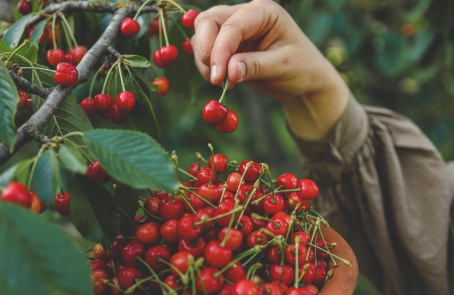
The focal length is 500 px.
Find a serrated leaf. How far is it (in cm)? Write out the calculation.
Location: (133, 159)
Edge pixels: (85, 133), (176, 181)
Span in pixels = √((176 − 85)² + (181 − 133)²) = 103 px
Real span ≈ 7.5 cm
Distance = focal length × real span / span in pixels = 500 × 7.5 / 103 = 36.4 cm
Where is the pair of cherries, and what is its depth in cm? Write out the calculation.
Location: (220, 117)
Edge pixels: (204, 106), (236, 128)
Span in pixels = √((236 − 204)² + (128 − 106)²) = 39 px
Real span ≈ 3.5 cm
Distance = focal length × real span / span in pixels = 500 × 3.5 / 39 = 44.9 cm
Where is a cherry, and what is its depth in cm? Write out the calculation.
Location: (217, 255)
Edge pixels: (206, 247), (228, 262)
Span in pixels = √((228 − 206)² + (262 − 247)²) = 27 px
Real span ≈ 2.0 cm
Distance = focal length × real span / span in pixels = 500 × 2.0 / 27 = 37.0 cm
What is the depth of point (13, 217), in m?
0.308
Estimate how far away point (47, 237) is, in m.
0.313
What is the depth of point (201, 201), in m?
0.429
